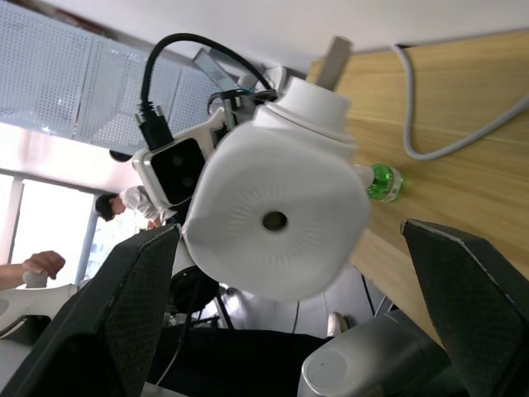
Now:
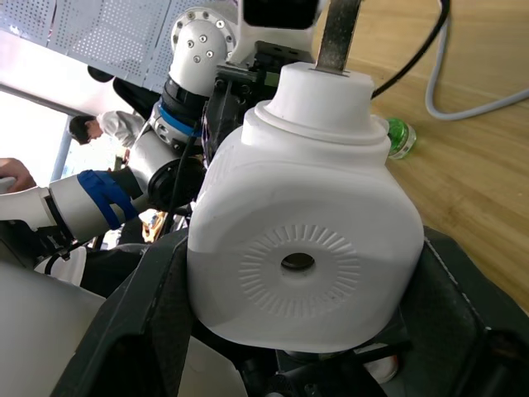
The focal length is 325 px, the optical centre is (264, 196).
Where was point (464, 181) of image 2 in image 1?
[452, 216]
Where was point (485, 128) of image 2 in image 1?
[461, 163]
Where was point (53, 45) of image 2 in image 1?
[78, 137]
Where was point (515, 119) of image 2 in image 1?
[485, 152]
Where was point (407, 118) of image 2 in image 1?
[390, 163]
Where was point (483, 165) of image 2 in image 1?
[466, 198]
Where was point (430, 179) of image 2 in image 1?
[421, 218]
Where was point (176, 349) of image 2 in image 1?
on the gripper
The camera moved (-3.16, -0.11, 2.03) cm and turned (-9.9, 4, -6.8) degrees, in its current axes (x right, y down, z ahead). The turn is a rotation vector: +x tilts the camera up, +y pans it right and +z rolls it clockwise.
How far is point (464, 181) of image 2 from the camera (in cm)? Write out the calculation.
In image 1: (452, 216)
Lens distortion: small
With the camera's turn undone = (452, 216) rotated by (9.9, -4, 6.8) degrees = (422, 180)
Parallax in x = 422 - 464 = -42 px
Pixels from centre = 422 - 264 = 158 px
Depth = (focal length × move right - pixels from centre × move ahead) / parallax = (325 × (-3.16) - 158 × 2.03) / (-42) = (-1027 - 320.74) / (-42) = -1347.74 / (-42) = 32.1 cm
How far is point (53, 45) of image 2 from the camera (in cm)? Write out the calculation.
In image 1: (78, 137)
Lens distortion: small
With the camera's turn undone = (78, 137) rotated by (9.9, -4, 6.8) degrees = (48, 47)
Parallax in x = 48 - 53 = -5 px, too small to triangulate
Depth ≈ 113.8 cm
